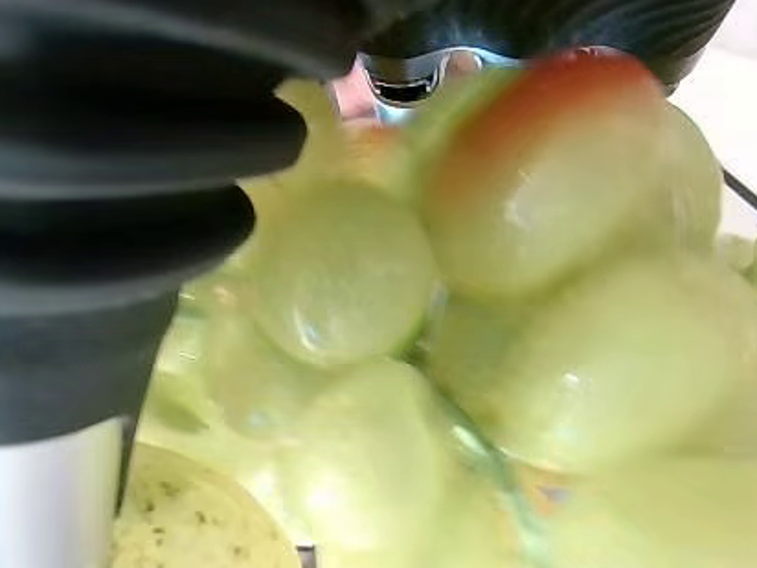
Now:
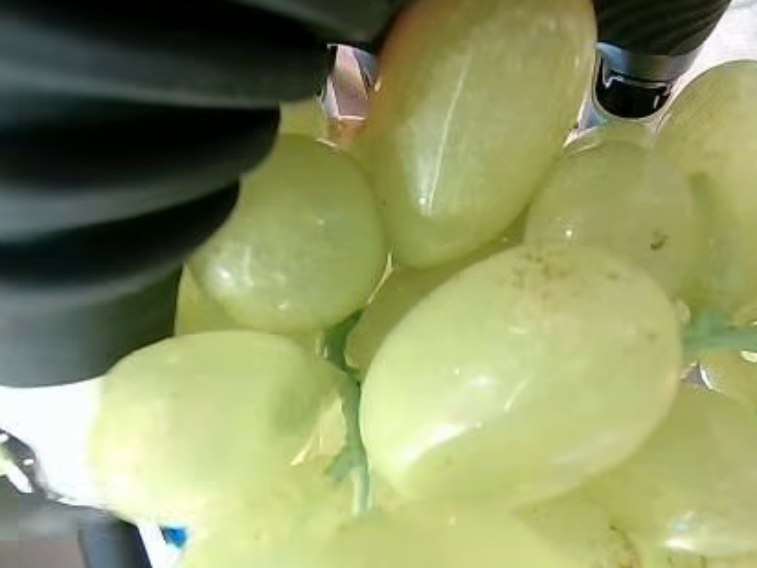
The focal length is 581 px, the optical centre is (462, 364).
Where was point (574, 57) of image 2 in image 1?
moved
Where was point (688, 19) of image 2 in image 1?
on the gripper
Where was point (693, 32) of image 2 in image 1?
on the gripper
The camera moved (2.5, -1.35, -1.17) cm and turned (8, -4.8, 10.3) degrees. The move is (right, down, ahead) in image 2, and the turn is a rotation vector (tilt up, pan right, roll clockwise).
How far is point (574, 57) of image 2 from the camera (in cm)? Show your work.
Same point in image 1: it moved, so can't triangulate
Depth ≈ 6.2 cm
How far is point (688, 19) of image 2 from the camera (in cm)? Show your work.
Same point in image 1: it moves with the camera, so can't triangulate
Depth ≈ 8.4 cm
